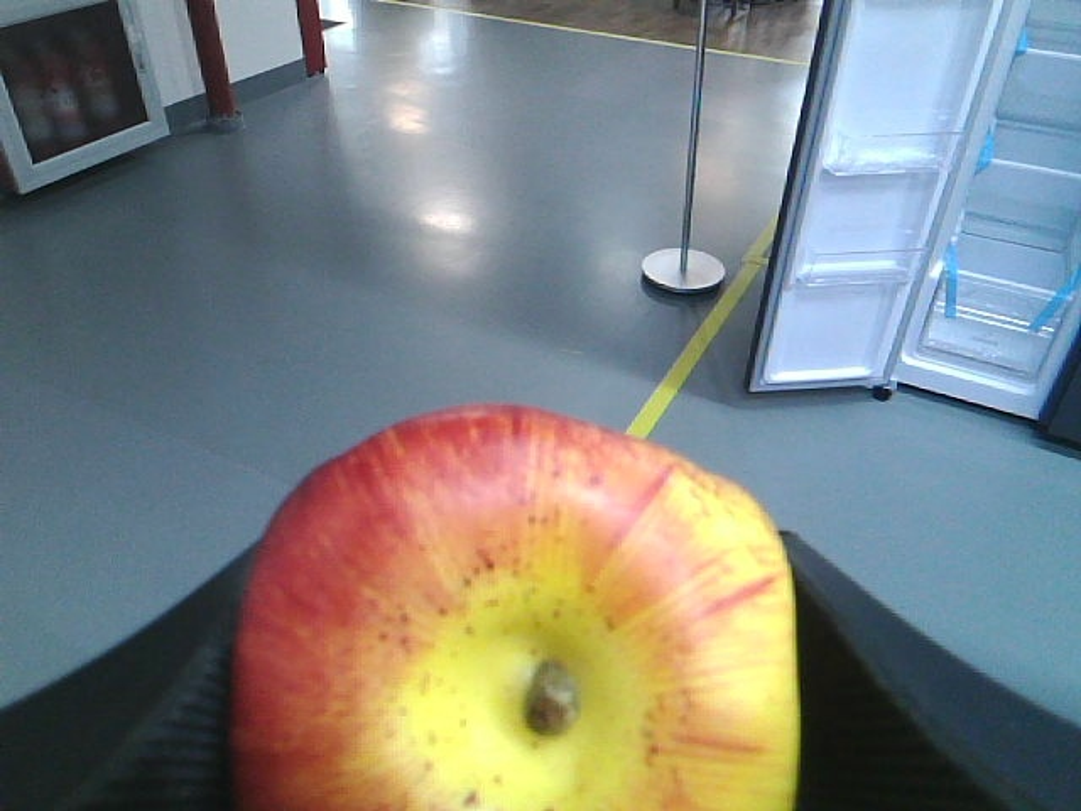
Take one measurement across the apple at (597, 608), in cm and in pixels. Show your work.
Real size ≈ 6.0 cm
Endpoints: (242, 608), (793, 608)
Size in the image = 793 − 242 = 551 px
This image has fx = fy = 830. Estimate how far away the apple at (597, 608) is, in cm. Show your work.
Distance = focal length × real size ÷ size in the image = 830 × 6.0 ÷ 551 = 9.0 cm
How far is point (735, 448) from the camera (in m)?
2.040
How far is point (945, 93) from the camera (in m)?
1.722
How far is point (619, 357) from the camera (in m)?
2.362
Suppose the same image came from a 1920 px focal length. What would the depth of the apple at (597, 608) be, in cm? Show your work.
Distance = focal length × real size ÷ size in the image = 1920 × 6.0 ÷ 551 = 20.9 cm
